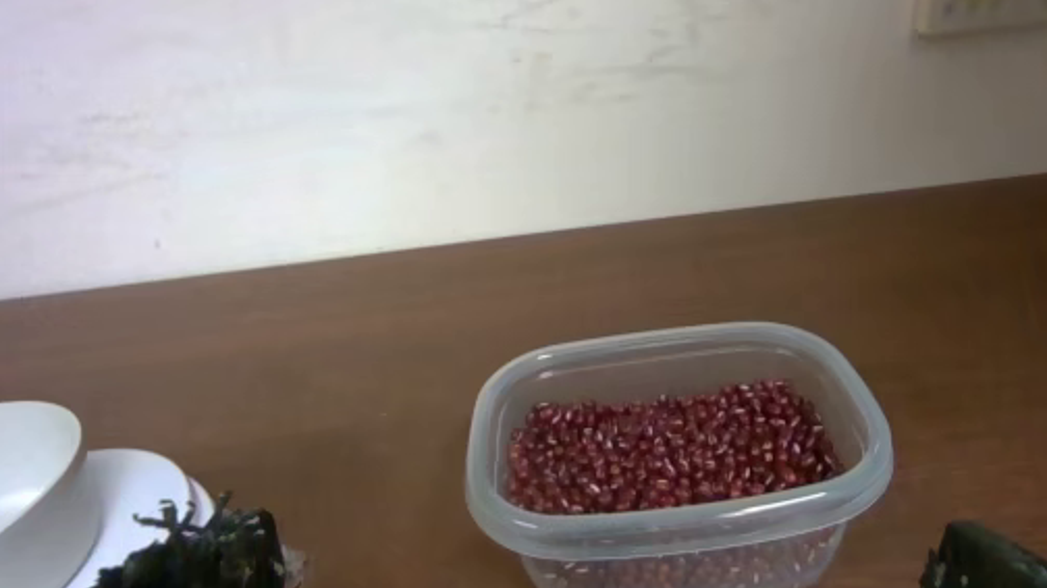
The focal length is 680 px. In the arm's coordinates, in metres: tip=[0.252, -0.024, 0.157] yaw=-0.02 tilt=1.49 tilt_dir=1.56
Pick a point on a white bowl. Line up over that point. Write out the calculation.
White bowl: pixel (7, 435)
Spot straight below the gripper: below the image
Offset right in the image ~ -0.282 m
Offset up in the image ~ 0.160 m
Image right, in the arm's axes = (cos(yaw), sin(yaw)) = (cos(-0.02), sin(-0.02)) = (1.000, -0.020)
Image up, in the arm's axes = (-sin(yaw), cos(yaw)) = (0.020, 1.000)
Move = offset right * image right + offset up * image up = -0.282 * (1.000, -0.020) + 0.160 * (0.020, 1.000) = (-0.279, 0.166) m
Target = tip + move = (0.252, -0.024) + (-0.279, 0.166) = (-0.027, 0.142) m
Length of the move = sqrt((-0.279)**2 + 0.166**2) = 0.325 m
Lined up to begin with (within 0.02 m)? 0.325 >= 0.02, so no
